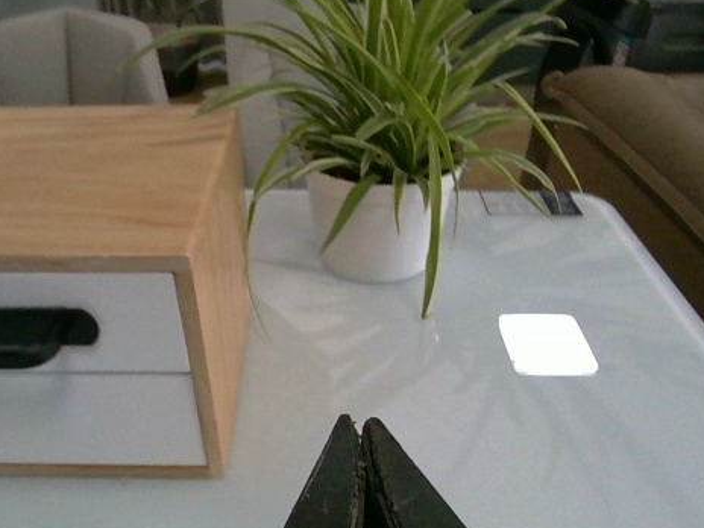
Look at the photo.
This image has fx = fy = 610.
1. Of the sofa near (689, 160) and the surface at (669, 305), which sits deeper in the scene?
sofa near (689, 160)
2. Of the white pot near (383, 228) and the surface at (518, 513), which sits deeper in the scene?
white pot near (383, 228)
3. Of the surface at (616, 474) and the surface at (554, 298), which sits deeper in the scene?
surface at (554, 298)
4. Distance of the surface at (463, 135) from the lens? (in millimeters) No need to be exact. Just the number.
642
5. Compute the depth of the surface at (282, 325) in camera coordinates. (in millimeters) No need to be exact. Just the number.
627
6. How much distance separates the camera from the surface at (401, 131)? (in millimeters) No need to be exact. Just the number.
600
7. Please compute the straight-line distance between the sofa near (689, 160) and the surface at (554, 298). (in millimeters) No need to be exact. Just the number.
695
